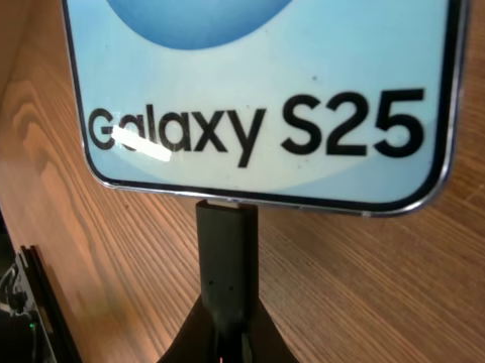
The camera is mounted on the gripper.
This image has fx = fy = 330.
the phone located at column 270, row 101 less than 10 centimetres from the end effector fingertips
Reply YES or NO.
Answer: YES
